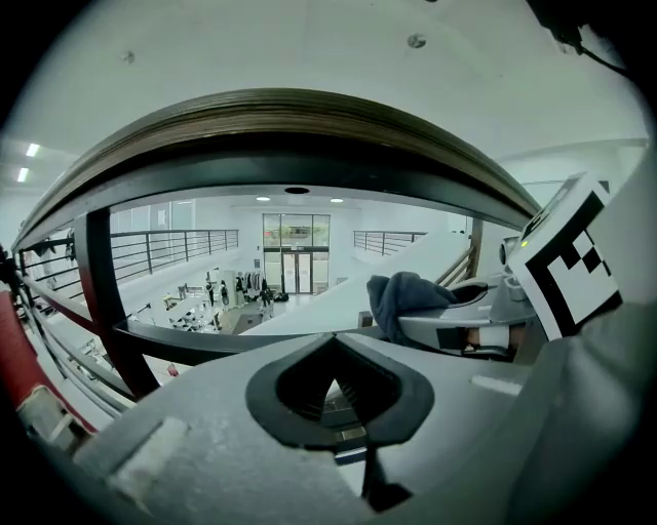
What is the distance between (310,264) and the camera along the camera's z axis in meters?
8.129

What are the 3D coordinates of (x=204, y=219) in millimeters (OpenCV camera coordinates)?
(-4208, -1300, 4276)

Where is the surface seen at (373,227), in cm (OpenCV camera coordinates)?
(174.4, -130.3, 618.1)

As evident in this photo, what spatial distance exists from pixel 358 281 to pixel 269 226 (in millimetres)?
6865

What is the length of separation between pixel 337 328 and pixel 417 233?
9.961ft

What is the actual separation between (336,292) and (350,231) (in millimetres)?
6601

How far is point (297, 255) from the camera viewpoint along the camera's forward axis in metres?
7.931

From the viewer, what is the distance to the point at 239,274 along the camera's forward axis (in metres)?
7.120

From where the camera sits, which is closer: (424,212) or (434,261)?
(434,261)

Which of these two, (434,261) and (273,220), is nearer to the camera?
(434,261)

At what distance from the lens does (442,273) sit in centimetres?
196.1

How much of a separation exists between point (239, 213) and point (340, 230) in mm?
5112

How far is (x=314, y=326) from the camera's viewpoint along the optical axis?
1752 mm

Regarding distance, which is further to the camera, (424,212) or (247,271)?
(247,271)

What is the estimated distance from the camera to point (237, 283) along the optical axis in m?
7.131

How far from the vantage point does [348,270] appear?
828.9 cm

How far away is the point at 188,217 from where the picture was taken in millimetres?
3652
